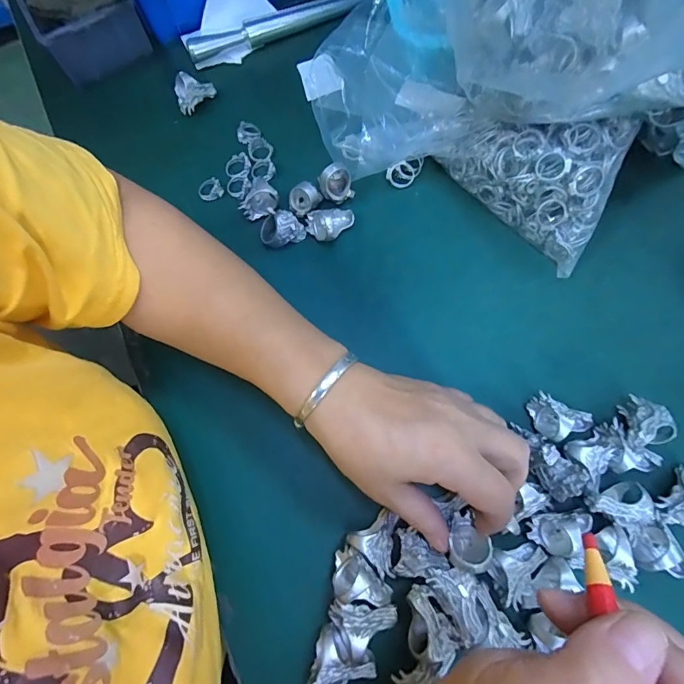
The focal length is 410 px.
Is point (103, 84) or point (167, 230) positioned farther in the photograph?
point (103, 84)

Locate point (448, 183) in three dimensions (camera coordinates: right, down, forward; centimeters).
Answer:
(9.5, -14.0, 35.9)

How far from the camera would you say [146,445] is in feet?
0.73

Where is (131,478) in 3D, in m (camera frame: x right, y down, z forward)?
(-0.106, 0.069, 0.204)

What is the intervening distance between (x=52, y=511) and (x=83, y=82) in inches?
17.79

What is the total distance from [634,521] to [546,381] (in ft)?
0.32

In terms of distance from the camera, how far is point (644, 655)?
122 mm

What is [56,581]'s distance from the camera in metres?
0.17

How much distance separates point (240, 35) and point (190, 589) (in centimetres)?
48.7

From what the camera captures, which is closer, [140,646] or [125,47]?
[140,646]

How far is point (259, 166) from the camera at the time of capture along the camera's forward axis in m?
0.37

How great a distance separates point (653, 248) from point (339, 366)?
285 millimetres

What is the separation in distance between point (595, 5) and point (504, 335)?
0.690 ft

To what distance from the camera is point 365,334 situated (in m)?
0.32

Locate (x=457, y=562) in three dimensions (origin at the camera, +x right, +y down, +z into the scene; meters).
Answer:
(0.066, 0.127, 0.234)

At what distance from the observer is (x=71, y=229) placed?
0.20 m

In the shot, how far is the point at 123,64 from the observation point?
433 millimetres

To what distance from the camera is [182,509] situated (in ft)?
0.77

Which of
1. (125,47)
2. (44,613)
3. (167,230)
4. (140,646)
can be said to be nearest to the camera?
(44,613)

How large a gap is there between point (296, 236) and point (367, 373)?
16.0 centimetres

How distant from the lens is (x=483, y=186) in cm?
33.1

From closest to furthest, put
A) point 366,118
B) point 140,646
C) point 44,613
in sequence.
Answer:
point 44,613, point 140,646, point 366,118

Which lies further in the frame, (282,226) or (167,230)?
(282,226)
